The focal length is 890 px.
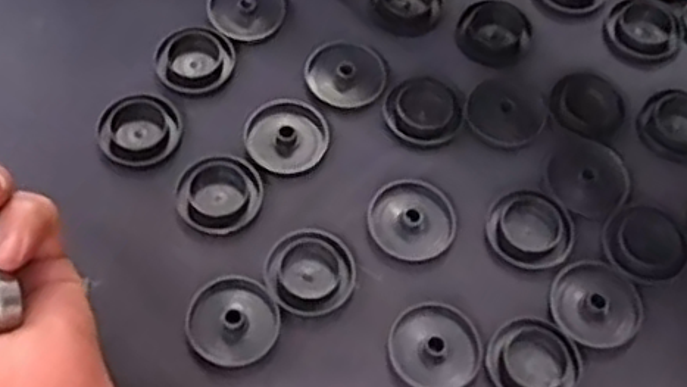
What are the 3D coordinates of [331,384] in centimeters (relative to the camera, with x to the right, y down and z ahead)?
(-0.4, 6.8, 31.8)

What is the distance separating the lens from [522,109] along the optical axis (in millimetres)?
373

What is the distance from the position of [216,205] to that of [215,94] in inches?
2.15

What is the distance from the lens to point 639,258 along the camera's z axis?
0.345 meters

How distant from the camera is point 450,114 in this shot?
1.205ft

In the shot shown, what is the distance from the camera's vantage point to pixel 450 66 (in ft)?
1.260

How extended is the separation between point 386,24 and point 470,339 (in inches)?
5.67

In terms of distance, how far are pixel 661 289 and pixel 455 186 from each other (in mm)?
86

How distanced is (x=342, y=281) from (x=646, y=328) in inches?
4.48

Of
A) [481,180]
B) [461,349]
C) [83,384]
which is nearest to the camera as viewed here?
[83,384]

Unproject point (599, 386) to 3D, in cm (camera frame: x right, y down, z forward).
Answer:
(9.1, 6.9, 32.4)

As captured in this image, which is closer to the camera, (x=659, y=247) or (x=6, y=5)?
(x=659, y=247)

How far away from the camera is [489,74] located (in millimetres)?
382

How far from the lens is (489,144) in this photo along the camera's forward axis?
367 mm

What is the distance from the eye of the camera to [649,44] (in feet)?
1.295

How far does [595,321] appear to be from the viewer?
0.334m

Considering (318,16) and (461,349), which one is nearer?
(461,349)

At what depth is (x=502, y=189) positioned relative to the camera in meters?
0.356

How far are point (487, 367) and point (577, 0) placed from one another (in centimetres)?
17.8

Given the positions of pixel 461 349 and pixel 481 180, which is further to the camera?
pixel 481 180

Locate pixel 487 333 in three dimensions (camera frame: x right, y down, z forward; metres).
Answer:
(0.053, 0.051, 0.332)

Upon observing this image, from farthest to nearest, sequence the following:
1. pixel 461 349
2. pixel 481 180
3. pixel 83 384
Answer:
pixel 481 180
pixel 461 349
pixel 83 384

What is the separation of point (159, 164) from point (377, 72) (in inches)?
3.93
